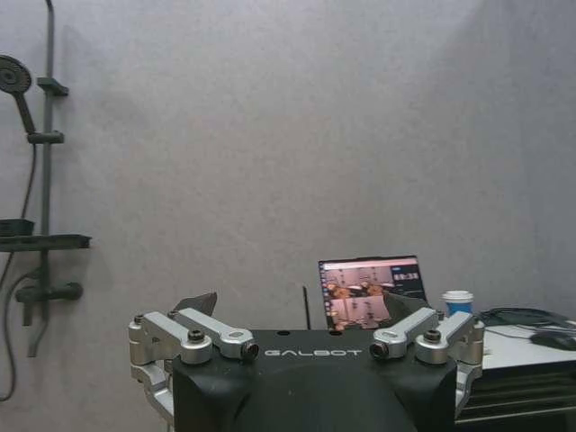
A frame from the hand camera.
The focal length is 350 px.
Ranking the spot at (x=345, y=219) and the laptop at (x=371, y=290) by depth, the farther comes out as the spot at (x=345, y=219).
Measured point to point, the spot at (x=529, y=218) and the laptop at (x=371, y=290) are 0.8 metres apart.
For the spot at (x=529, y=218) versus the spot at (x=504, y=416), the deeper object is the spot at (x=529, y=218).
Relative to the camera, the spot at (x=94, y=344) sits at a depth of 1.2 metres.
